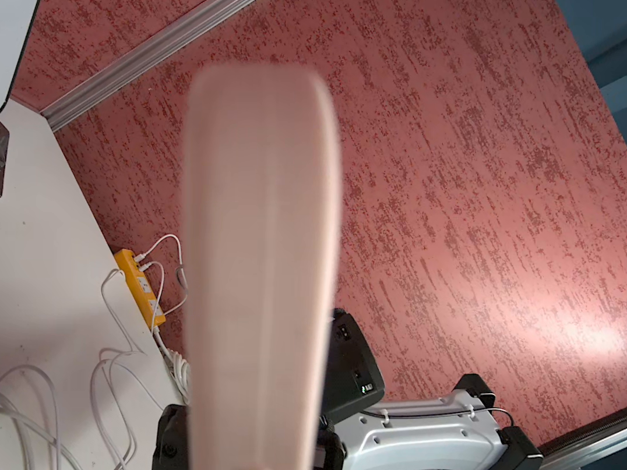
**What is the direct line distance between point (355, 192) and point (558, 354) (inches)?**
~19.1 inches

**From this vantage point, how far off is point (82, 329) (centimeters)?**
It's 48.4 centimeters away.

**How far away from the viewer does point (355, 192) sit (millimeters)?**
Estimated at 819 millimeters.

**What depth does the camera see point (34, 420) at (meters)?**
Around 0.329 meters.

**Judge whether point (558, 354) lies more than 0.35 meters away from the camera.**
yes

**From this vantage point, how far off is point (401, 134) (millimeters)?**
It's 829 millimeters away.

